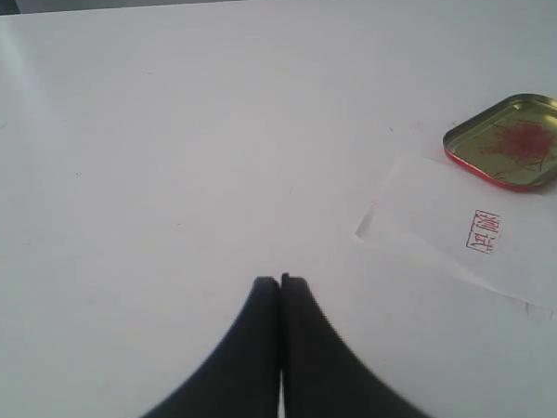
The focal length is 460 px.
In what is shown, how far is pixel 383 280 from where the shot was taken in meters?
0.289

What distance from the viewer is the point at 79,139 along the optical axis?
1.355 ft

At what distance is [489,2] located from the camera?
62.9cm

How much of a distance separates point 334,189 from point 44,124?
287mm

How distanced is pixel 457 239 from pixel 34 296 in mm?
275

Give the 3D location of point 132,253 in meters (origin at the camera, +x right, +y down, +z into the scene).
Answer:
(-0.099, 0.030, 0.311)

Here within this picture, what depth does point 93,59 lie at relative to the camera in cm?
53.7

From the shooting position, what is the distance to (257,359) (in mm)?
80

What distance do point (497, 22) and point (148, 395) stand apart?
58.3 centimetres

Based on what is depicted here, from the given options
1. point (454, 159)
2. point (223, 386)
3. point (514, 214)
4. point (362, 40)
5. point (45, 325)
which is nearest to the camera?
point (223, 386)

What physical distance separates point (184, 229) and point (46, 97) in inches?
10.29

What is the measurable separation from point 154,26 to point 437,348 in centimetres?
54.5

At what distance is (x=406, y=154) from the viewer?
0.381 metres

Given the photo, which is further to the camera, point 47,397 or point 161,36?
point 161,36

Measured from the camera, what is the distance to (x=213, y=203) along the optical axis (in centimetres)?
34.5

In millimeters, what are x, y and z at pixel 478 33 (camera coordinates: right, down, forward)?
(243, -213, 554)

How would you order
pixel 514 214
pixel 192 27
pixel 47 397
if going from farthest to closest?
pixel 192 27 > pixel 514 214 > pixel 47 397

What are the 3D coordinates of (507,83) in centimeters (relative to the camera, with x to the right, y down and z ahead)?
(23.1, -12.7, 46.3)

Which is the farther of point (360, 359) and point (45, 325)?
point (45, 325)

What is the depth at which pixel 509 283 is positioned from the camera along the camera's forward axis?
11.23 inches

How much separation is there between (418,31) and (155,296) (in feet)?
1.538

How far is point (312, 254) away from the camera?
12.01 inches
